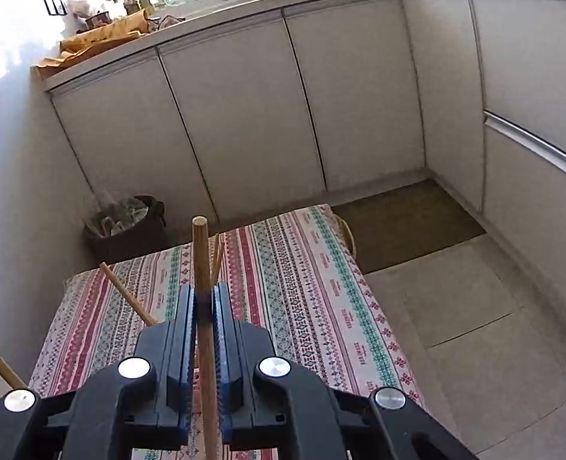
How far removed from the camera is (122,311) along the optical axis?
0.648 m

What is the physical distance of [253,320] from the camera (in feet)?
1.920

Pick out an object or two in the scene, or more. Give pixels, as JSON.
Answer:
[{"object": "paler chopstick", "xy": [200, 247]}]

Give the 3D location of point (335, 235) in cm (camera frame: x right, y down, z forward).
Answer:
(10.4, 1.1, 72.4)

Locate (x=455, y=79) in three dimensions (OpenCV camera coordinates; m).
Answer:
(0.512, -0.405, 0.908)

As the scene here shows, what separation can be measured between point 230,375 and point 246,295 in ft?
1.858

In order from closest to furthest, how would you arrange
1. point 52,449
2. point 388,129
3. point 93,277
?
point 52,449 < point 93,277 < point 388,129

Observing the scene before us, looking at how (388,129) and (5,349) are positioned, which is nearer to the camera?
(5,349)

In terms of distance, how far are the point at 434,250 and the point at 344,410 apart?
3.603 feet

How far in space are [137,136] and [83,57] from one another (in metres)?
0.321

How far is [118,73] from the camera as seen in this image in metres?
0.988

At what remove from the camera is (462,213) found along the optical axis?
3.870 feet

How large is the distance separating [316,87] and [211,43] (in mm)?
356

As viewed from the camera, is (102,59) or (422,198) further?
(422,198)

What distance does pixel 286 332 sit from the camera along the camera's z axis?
55.0cm

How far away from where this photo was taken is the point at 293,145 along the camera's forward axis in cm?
121.0

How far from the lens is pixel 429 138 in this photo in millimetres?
1216

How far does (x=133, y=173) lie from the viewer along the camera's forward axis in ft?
3.848
